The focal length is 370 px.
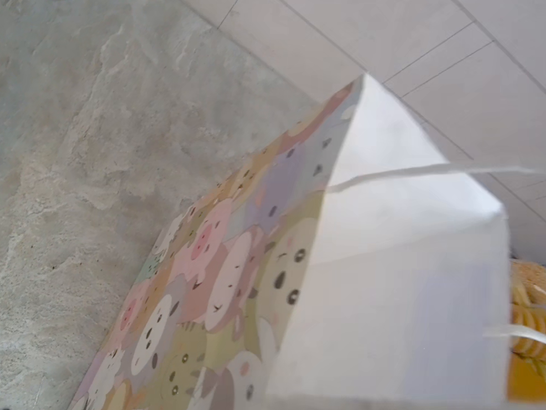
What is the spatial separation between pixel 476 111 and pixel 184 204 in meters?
0.460

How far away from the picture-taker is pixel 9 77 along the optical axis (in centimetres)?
33.1

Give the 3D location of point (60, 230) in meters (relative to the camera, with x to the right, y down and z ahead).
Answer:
(-0.207, 0.024, 0.323)

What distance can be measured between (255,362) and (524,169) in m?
0.707

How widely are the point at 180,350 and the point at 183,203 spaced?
255 mm

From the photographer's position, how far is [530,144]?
66.9 centimetres

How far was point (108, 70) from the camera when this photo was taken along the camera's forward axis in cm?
40.5

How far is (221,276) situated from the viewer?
0.616ft

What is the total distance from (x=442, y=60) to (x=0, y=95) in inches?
21.87

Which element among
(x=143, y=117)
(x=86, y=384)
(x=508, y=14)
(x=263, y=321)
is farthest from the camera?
(x=508, y=14)

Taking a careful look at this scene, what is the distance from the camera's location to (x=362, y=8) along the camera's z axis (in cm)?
52.8

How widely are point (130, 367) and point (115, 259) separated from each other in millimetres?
155

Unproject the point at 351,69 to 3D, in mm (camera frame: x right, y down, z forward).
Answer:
(108, -188, 606)

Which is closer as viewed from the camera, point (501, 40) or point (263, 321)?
point (263, 321)

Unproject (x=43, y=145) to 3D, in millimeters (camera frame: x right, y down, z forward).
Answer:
(-233, -56, 334)

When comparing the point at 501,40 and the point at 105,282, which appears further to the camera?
the point at 501,40

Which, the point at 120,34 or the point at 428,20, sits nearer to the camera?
the point at 120,34

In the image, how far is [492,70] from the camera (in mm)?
578

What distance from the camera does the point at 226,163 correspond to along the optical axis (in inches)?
18.63

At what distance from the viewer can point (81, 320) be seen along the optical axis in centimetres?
31.5

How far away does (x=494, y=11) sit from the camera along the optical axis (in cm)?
51.6

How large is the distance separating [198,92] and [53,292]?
29.3cm

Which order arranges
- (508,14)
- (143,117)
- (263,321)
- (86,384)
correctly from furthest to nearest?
(508,14)
(143,117)
(86,384)
(263,321)
